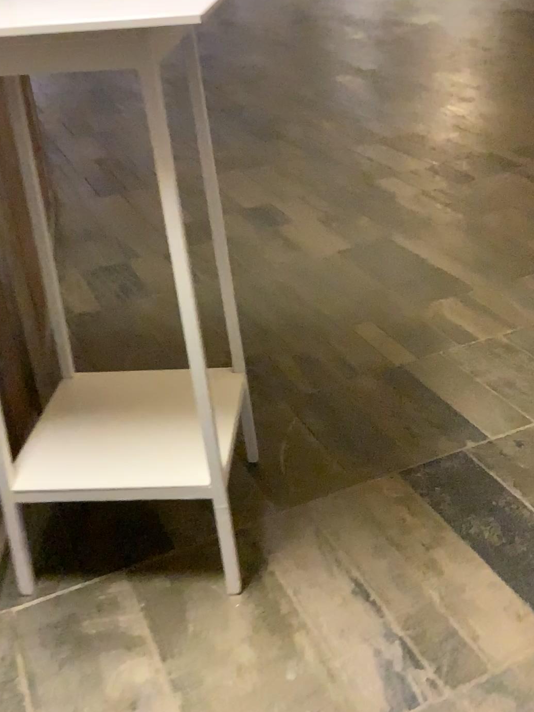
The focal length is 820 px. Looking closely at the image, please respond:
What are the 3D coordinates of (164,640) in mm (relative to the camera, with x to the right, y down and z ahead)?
(-207, 573, 1672)

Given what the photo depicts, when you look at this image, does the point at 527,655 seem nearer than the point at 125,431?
Yes

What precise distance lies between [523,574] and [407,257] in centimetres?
169

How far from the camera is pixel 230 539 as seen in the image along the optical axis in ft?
5.75

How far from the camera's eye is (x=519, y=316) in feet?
9.03

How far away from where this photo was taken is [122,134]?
4.85 meters

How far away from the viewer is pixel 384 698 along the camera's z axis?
152cm

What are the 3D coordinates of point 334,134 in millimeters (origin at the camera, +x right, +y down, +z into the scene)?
(384, -1265, 4634)

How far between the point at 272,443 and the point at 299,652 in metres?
0.69

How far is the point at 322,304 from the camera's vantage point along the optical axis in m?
2.90

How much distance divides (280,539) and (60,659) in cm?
54

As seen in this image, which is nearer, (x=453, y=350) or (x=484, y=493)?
(x=484, y=493)

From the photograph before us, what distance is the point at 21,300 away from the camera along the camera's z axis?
2.10 metres

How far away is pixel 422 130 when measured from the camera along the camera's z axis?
4.62 meters

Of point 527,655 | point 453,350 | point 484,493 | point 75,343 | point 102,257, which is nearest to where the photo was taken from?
point 527,655

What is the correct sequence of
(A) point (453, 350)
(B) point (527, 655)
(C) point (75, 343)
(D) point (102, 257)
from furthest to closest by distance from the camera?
(D) point (102, 257) → (C) point (75, 343) → (A) point (453, 350) → (B) point (527, 655)

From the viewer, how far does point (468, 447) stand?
2.15 metres

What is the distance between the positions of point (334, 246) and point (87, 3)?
2.12 meters

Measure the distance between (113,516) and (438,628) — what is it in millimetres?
807

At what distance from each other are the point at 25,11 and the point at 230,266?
1.99m

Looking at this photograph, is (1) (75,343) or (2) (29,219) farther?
(1) (75,343)

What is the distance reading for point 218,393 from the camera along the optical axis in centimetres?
194

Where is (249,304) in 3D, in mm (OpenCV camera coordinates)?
(-64, -186, 2951)
